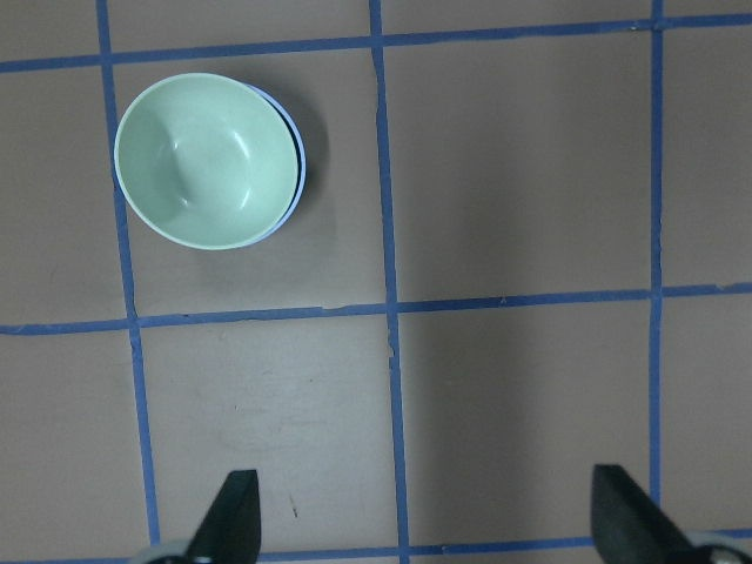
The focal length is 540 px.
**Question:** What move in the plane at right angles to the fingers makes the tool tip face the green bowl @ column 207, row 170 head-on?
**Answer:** left: 16.7 centimetres, up: 12.0 centimetres

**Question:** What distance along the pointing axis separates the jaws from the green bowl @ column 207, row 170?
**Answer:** 33.5 centimetres

